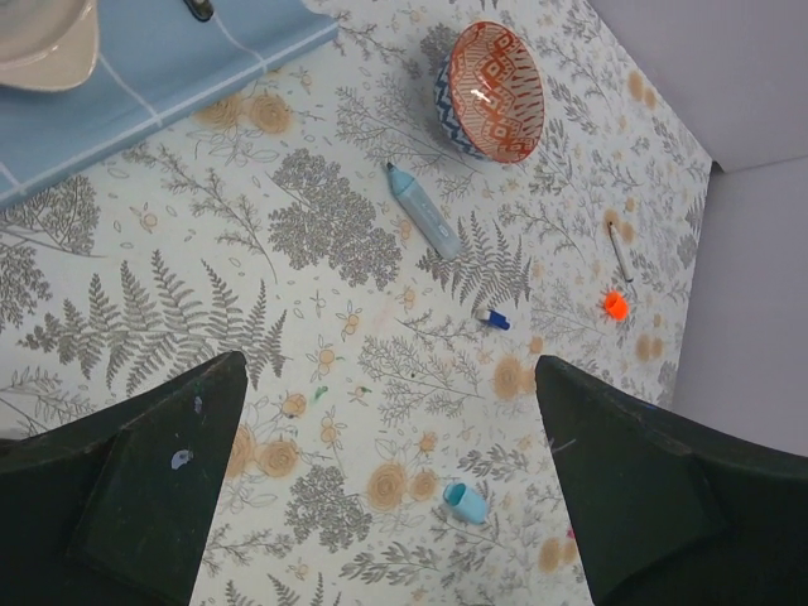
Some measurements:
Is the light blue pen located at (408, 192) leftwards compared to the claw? no
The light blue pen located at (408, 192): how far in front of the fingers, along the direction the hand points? Around 0.256 m to go.
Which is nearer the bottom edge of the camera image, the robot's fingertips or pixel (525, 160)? The robot's fingertips are nearer the bottom of the camera image than pixel (525, 160).
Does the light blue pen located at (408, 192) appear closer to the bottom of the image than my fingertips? No.
